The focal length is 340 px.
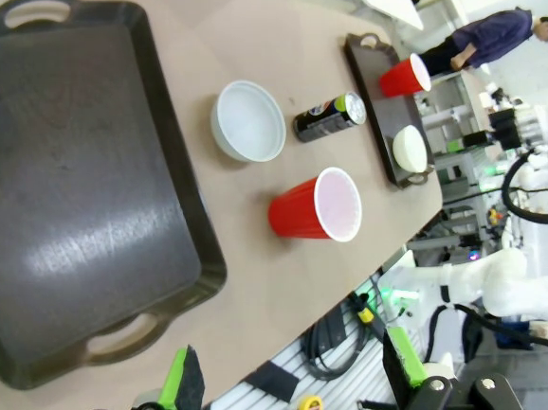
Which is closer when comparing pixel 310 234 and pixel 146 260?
pixel 146 260

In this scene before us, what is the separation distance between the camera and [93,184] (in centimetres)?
33.1

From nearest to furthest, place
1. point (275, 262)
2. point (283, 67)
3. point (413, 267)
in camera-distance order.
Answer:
point (275, 262), point (283, 67), point (413, 267)

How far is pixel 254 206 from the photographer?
48.1 centimetres

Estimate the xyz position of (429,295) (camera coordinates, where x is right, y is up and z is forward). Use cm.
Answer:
(43.7, -25.5, 88.0)

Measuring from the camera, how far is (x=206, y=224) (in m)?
0.40

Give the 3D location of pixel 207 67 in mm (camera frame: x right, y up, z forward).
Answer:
(-96, 198, 463)

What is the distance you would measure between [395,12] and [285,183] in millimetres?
968

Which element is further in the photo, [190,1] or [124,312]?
[190,1]

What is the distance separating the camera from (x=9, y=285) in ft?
0.83

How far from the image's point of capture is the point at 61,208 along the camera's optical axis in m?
0.30

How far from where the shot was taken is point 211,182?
44.1cm

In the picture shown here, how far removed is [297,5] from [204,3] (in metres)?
0.26

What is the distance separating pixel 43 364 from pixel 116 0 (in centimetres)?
42.4

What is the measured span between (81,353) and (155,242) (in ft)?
0.49

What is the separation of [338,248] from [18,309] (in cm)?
49.4

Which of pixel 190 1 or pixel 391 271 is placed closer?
pixel 190 1

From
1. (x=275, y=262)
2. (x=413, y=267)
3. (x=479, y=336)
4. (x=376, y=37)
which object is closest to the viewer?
(x=275, y=262)

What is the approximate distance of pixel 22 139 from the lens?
282 millimetres

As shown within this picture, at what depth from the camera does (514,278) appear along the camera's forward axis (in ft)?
2.23

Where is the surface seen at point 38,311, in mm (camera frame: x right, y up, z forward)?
(-230, -103, 269)

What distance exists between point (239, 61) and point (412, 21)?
108.7 centimetres

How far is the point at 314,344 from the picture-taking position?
0.70 m
